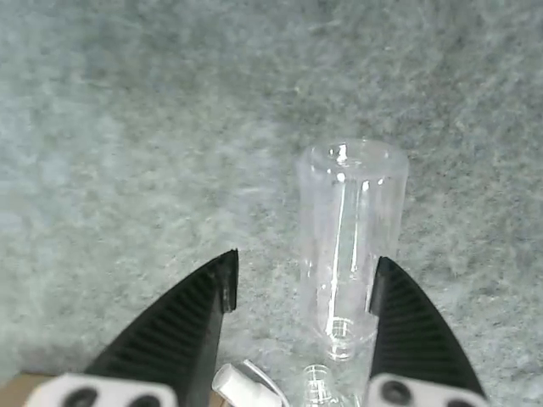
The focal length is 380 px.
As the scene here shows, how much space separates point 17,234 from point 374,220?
7.89 inches

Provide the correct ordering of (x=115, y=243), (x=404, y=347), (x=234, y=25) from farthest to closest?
(x=115, y=243), (x=234, y=25), (x=404, y=347)

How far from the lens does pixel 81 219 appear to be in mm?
211

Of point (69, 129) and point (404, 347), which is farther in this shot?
point (69, 129)

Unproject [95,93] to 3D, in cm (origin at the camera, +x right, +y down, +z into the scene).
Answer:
(-8.9, -5.3, 18.5)

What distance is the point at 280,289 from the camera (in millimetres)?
209

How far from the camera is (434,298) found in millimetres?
197

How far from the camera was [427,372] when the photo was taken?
0.081 metres

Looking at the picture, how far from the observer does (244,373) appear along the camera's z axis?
0.767 feet

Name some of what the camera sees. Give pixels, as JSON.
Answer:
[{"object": "lone clear bottle", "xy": [349, 220]}]

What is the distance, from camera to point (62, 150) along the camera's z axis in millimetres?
198

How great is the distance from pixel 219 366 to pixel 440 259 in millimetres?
145

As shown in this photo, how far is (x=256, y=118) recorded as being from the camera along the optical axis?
0.586 ft

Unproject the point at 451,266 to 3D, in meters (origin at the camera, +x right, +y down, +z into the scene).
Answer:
(0.085, 0.031, 0.190)

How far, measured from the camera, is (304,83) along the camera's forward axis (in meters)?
0.171

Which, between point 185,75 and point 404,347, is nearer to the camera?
point 404,347

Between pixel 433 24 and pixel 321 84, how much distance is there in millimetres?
50

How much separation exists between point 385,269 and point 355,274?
0.255ft
